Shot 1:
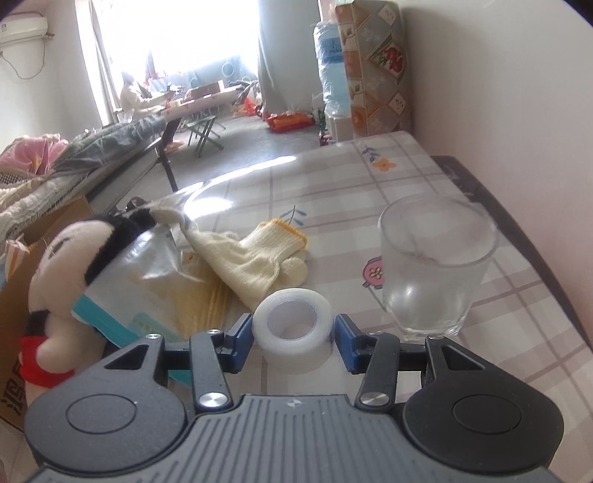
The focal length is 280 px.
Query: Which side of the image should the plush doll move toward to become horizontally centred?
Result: right
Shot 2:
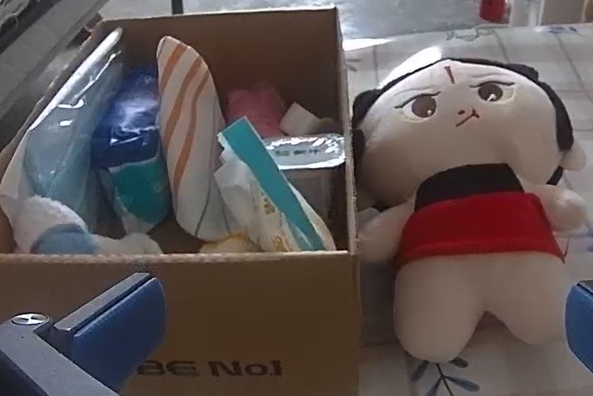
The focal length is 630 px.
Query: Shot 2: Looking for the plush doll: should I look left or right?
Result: right
